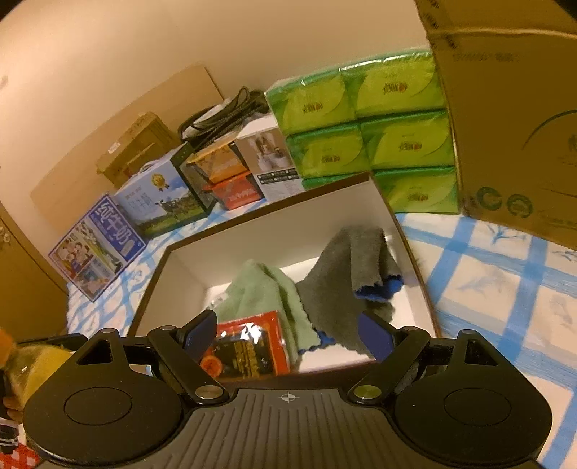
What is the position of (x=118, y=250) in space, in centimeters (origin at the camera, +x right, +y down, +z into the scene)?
(-54.4, 0.1, 74.6)

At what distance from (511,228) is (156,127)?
1488 millimetres

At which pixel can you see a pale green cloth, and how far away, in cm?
(269,289), 33.7 cm

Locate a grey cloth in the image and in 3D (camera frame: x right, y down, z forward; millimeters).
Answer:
(346,278), at (72, 35, 325)

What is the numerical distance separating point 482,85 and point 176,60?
1.776 m

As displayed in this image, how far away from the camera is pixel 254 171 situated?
552mm

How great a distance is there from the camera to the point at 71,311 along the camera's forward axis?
0.756m

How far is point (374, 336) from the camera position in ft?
0.354

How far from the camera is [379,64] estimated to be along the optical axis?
27.9cm

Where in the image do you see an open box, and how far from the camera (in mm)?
[267,209], 377 mm

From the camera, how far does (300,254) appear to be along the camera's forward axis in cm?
42.1

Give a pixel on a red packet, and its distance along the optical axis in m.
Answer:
(249, 348), 0.313 m

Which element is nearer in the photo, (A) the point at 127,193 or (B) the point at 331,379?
(B) the point at 331,379

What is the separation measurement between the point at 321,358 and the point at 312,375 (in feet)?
0.454

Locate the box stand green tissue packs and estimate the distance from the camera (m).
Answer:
(364, 126), 0.351 m

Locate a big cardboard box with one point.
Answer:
[512, 108]

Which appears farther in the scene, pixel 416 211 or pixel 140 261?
pixel 140 261

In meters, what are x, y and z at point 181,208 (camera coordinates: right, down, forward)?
(-0.306, -0.120, 0.737)

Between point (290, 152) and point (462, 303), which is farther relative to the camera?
point (290, 152)

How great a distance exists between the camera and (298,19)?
2.591 ft

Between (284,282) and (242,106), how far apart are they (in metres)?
1.135

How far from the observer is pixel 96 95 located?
42.94 inches

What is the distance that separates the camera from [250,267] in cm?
35.4
